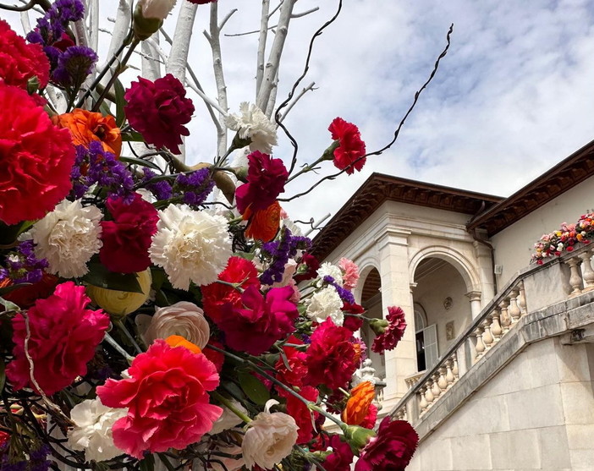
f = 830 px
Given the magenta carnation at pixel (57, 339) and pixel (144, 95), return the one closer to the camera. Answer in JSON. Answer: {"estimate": "magenta carnation at pixel (57, 339)"}
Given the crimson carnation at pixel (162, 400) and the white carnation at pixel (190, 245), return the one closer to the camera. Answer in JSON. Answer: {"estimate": "crimson carnation"}
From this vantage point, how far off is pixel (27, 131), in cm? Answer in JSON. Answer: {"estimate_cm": 48.7}
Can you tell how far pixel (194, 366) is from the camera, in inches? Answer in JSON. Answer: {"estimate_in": 20.2}
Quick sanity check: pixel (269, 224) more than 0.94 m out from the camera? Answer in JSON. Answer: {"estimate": false}
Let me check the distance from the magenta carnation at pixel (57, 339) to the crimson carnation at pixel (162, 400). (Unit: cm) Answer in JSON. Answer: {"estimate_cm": 8.0}
